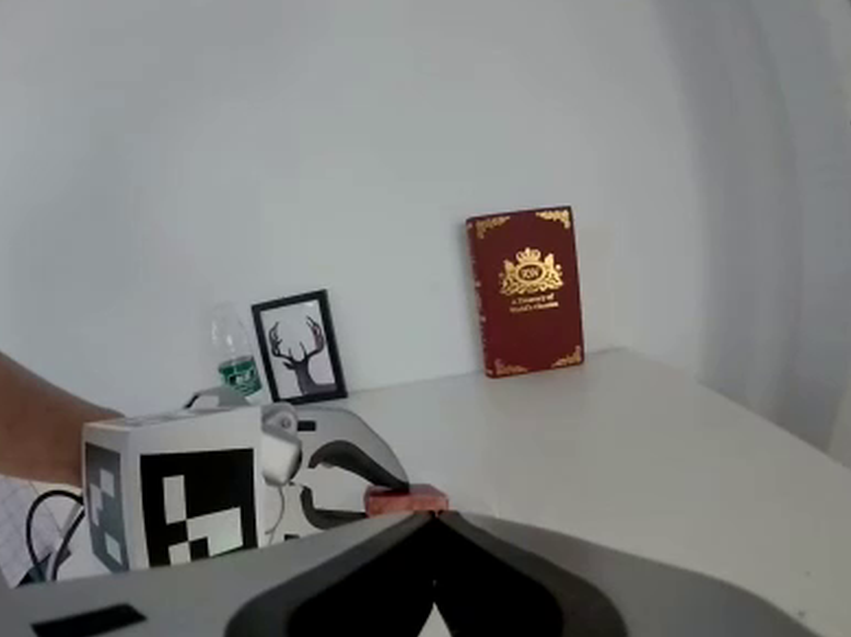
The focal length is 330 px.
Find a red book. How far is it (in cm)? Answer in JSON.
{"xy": [519, 255], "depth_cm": 51.0}
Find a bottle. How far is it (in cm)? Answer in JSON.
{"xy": [232, 351], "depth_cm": 47.6}
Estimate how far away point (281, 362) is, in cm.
57.4
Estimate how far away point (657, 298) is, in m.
0.571
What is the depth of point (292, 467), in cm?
14.4
